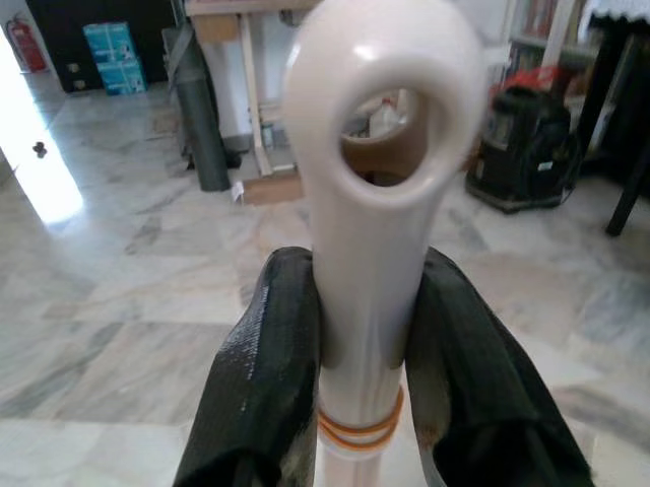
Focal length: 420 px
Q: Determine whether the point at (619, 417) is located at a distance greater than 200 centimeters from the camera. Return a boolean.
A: false
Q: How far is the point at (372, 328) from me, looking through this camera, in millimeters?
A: about 79 millimeters
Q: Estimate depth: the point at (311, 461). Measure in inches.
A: about 2.6 inches
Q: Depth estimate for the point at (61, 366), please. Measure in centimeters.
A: about 102.3 centimeters
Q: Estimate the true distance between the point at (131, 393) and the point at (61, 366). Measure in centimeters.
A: about 21.9 centimeters
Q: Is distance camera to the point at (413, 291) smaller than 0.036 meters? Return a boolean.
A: false
